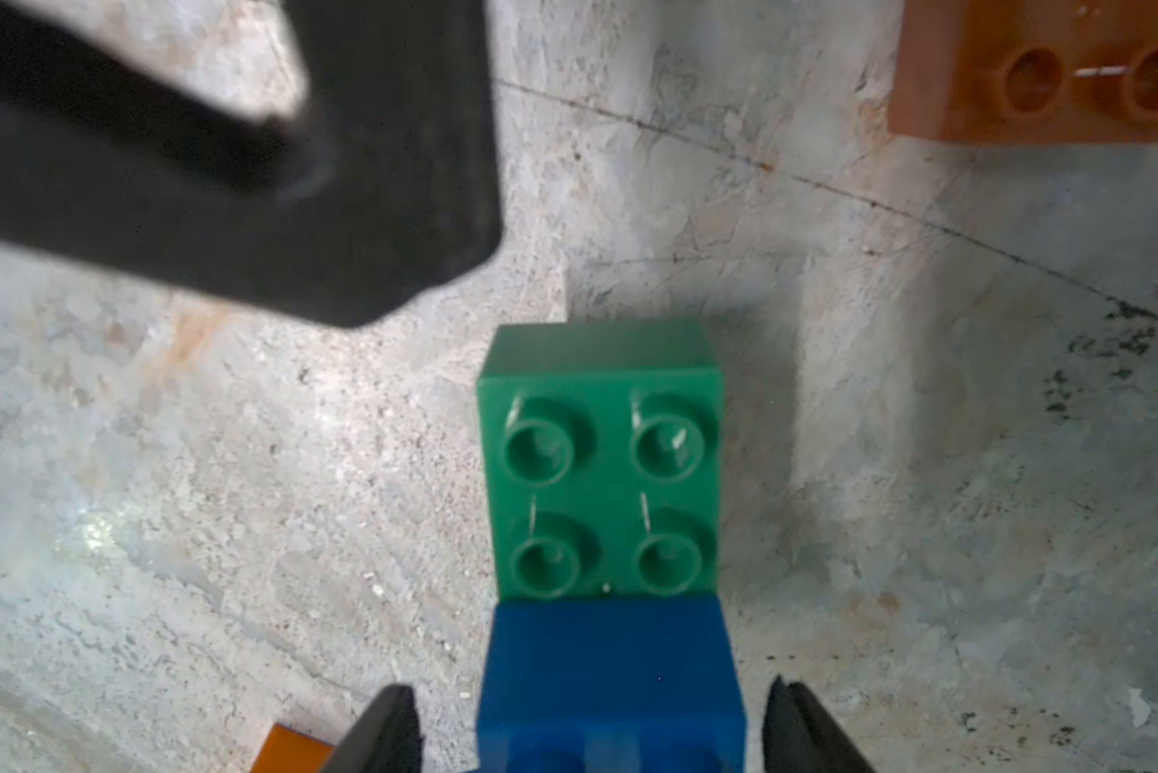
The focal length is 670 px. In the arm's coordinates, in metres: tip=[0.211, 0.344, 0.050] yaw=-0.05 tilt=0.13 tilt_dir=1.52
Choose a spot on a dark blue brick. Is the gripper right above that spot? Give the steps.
Dark blue brick: pixel (615, 743)
Where the gripper would land: (576, 723)
Error right in the picture ~ 0.004 m
Error up in the picture ~ 0.013 m, ignoring height (the point only appears below the landing spot because of the viewpoint)
Picture right, in the arm's axes = (cos(yaw), sin(yaw)) = (cos(-0.05), sin(-0.05)) = (0.999, -0.050)
Picture up, in the arm's axes = (-sin(yaw), cos(yaw)) = (0.050, 0.999)
Move = error right * picture right + error up * picture up = 0.004 * (0.999, -0.050) + 0.013 * (0.050, 0.999) = (0.005, 0.013) m
Goal = tip + move = (0.211, 0.344) + (0.005, 0.013) = (0.216, 0.357) m
Distance to move = sqrt(0.005**2 + 0.013**2) = 0.014 m
Lined up (within 0.02 m)? 0.014 < 0.02, so yes
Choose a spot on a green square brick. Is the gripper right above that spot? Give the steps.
Green square brick: pixel (599, 465)
Where the gripper would land: (576, 723)
Error right in the picture ~ 0.002 m
Error up in the picture ~ 0.037 m
Picture right, in the arm's axes = (cos(yaw), sin(yaw)) = (cos(-0.05), sin(-0.05)) = (0.999, -0.050)
Picture up, in the arm's axes = (-sin(yaw), cos(yaw)) = (0.050, 0.999)
Move = error right * picture right + error up * picture up = 0.002 * (0.999, -0.050) + 0.037 * (0.050, 0.999) = (0.004, 0.037) m
Goal = tip + move = (0.211, 0.344) + (0.004, 0.037) = (0.215, 0.381) m
Distance to move = sqrt(0.004**2 + 0.037**2) = 0.037 m
Lined up (within 0.02 m)? 0.037 >= 0.02, so no
